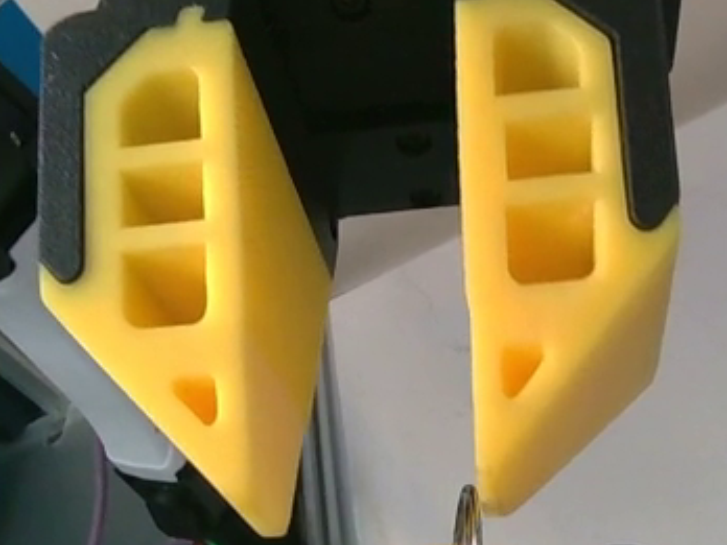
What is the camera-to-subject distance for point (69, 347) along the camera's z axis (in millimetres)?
481

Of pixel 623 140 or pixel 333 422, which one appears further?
pixel 333 422

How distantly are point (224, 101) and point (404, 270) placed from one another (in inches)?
27.92

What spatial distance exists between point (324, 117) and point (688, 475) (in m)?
0.446

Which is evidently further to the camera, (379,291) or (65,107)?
(379,291)

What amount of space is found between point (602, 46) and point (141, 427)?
1.534 feet

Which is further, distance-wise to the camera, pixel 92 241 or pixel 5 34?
pixel 5 34

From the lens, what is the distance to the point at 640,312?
0.311 ft

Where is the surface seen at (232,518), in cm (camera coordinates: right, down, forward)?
(-9.0, 17.3, 58.4)

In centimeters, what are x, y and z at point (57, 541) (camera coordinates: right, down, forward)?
(-27.6, 24.6, 77.4)

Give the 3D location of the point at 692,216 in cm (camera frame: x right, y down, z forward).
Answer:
(27.8, -4.8, 66.9)

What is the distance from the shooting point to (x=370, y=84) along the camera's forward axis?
0.478 ft

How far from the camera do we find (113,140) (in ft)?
0.361

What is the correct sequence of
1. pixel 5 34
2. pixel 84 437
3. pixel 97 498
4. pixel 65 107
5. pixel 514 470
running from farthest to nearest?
pixel 84 437
pixel 97 498
pixel 5 34
pixel 65 107
pixel 514 470

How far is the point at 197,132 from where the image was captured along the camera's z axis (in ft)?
0.389

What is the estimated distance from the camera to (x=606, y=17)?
0.332ft

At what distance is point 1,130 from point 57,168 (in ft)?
1.091

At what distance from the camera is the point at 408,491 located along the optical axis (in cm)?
61.7

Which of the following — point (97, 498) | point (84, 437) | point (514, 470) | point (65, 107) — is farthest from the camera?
point (84, 437)

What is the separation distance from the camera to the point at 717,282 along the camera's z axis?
60.7cm

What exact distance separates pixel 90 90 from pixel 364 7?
45 mm

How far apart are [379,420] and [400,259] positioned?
250 millimetres

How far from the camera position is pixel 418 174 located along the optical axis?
6.23 inches
